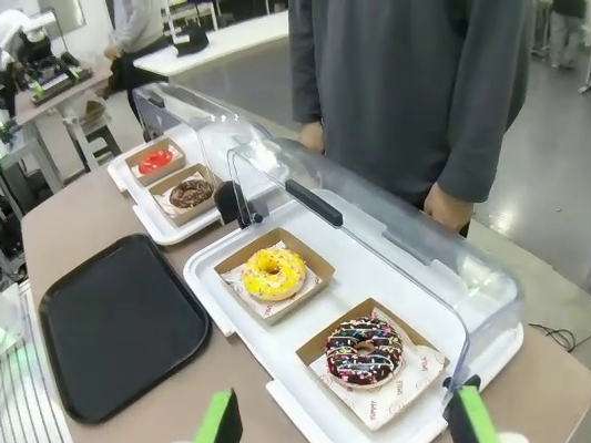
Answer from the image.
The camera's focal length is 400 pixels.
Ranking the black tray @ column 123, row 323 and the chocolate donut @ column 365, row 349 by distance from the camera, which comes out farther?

The black tray.

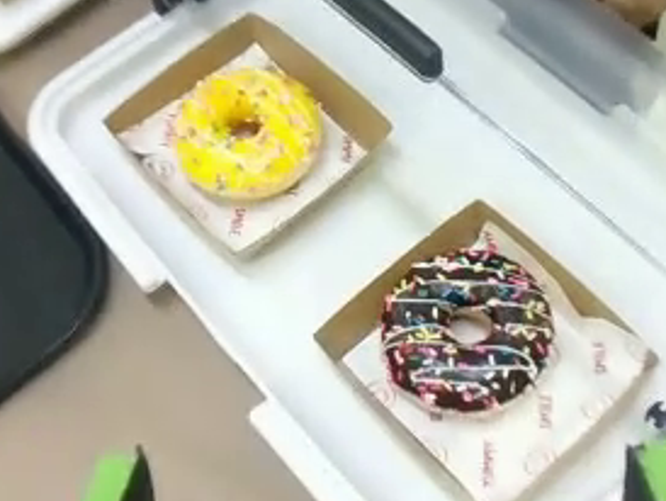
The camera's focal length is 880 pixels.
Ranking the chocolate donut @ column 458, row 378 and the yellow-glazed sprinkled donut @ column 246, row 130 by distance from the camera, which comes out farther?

The yellow-glazed sprinkled donut.

